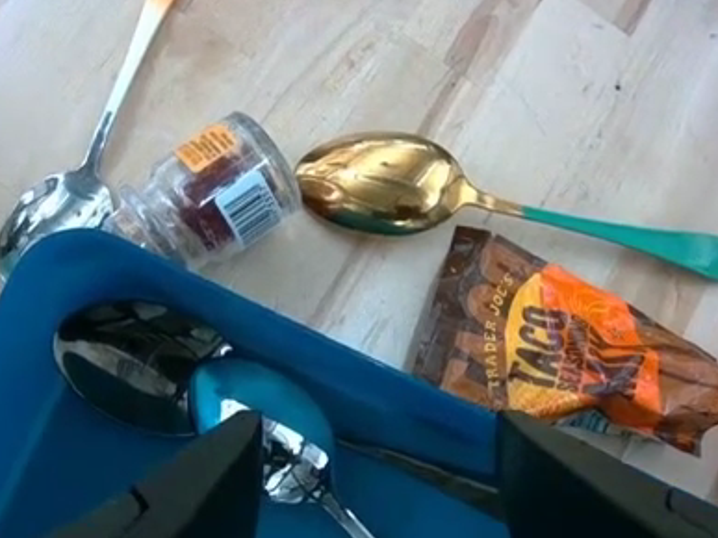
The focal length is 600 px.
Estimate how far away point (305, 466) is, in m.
0.195
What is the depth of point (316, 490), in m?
0.202
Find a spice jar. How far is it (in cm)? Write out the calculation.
Pixel: (219, 193)
Endpoints: (167, 157), (237, 251)
Apparent span = sqrt((237 - 167)**2 + (251 - 157)**2) = 117 px
True span ~ 3.8 cm
Distance from the camera = focal length * true span / apparent span = 600 * 3.8 / 117 = 19.5 cm
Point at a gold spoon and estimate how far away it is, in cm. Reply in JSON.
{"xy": [384, 184], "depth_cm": 23.0}
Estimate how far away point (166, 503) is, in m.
0.069
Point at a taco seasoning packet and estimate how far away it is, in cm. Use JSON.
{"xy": [537, 344], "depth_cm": 23.3}
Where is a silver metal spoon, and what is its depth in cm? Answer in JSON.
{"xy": [71, 201], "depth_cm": 20.5}
